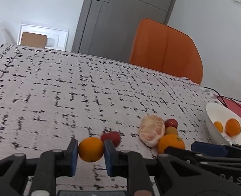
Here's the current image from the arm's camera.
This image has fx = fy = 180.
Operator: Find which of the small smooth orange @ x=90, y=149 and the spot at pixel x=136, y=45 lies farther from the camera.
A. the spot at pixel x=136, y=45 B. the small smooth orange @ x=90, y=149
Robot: A
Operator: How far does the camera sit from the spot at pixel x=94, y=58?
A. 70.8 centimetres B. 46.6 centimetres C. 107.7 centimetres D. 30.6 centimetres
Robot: B
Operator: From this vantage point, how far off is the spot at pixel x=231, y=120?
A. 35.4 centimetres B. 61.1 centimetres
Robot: A
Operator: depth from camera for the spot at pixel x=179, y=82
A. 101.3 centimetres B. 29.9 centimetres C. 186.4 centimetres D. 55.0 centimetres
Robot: D
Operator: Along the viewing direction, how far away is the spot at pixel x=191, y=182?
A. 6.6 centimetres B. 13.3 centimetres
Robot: A
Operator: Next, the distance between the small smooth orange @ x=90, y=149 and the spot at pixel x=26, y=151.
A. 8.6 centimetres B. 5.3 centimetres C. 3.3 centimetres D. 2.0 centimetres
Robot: A
